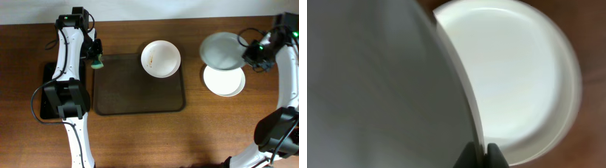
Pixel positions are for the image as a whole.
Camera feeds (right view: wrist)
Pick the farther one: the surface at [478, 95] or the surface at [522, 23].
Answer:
The surface at [478, 95]
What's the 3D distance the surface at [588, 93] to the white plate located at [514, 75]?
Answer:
~8.0 cm
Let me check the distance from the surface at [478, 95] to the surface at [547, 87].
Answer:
~7.8 cm
